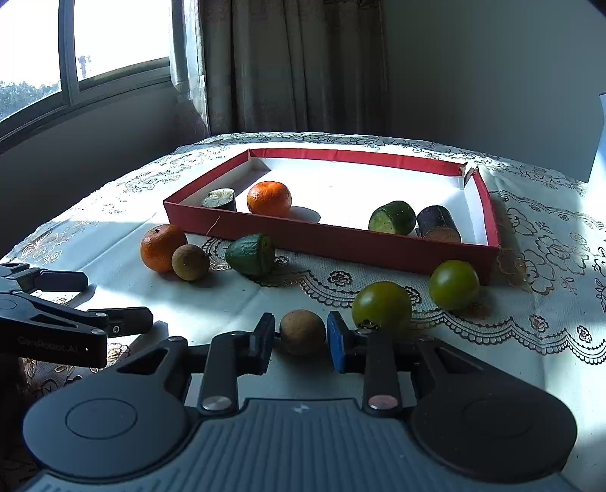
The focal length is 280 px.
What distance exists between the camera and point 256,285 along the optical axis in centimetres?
21.1

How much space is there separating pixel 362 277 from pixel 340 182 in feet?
0.587

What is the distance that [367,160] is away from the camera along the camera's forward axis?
1.169ft

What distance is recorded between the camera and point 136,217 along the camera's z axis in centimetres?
33.6

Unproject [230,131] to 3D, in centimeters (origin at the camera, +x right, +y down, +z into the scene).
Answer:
(-21.1, -36.6, 79.1)

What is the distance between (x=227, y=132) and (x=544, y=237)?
821 millimetres

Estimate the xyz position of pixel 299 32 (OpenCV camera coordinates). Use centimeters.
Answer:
(-0.2, -74.3, 74.7)

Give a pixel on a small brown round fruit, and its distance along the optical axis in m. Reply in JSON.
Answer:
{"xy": [303, 331], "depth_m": 0.148}

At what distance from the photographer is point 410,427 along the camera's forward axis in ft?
0.154

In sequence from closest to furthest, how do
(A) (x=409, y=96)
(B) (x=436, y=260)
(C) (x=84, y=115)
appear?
(B) (x=436, y=260)
(C) (x=84, y=115)
(A) (x=409, y=96)

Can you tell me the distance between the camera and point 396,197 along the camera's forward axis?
0.311 m

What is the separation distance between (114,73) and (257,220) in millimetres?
897

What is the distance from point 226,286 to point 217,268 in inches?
1.04

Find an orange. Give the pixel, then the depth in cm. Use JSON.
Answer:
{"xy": [268, 199], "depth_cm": 26.6}

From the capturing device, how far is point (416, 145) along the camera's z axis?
0.519 m

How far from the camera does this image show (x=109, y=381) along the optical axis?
5.5cm

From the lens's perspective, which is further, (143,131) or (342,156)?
(143,131)

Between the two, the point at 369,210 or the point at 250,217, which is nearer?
the point at 250,217

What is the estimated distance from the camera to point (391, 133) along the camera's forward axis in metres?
1.222
